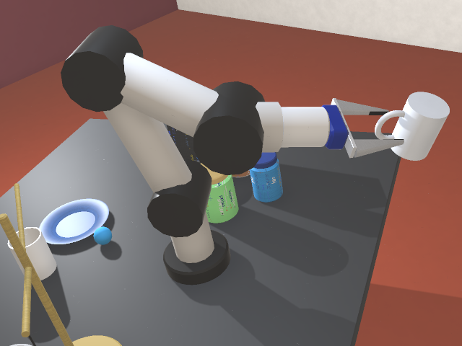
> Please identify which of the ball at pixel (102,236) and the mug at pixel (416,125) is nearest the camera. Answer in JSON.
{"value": "mug"}
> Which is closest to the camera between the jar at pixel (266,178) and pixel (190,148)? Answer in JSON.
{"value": "jar at pixel (266,178)"}
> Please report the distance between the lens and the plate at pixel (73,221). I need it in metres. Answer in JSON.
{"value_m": 1.28}
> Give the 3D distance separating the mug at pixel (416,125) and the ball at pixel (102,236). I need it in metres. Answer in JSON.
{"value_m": 0.69}
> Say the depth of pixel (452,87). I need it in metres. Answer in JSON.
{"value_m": 2.83}
